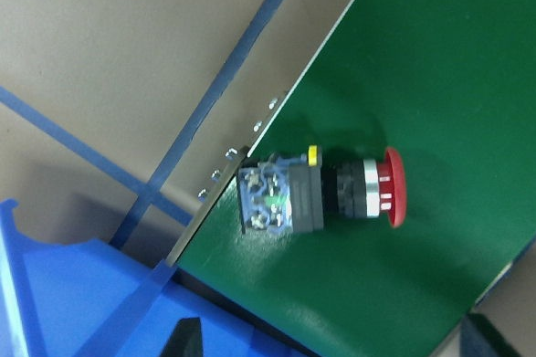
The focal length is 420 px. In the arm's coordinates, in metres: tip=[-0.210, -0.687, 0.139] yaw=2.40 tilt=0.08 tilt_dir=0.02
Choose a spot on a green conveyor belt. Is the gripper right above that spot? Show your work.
Green conveyor belt: pixel (451, 65)
Going straight down, the gripper lands at: (326, 257)
Offset right in the image ≈ 0.063 m
Offset up in the image ≈ 0.100 m
Image right, in the arm's axes = (cos(yaw), sin(yaw)) = (cos(2.40), sin(2.40)) = (-0.737, 0.675)
Image up, in the arm's axes = (-sin(yaw), cos(yaw)) = (-0.675, -0.737)
Move = offset right × image right + offset up × image up = 0.063 × (-0.737, 0.675) + 0.100 × (-0.675, -0.737) = (-0.114, -0.031) m
Target = tip + move = (-0.210, -0.687) + (-0.114, -0.031) = (-0.324, -0.718) m
Length of the move = √((-0.114)² + (-0.031)²) = 0.118 m
Lined up (within 0.02 m)? 0.118 ≥ 0.02, so no
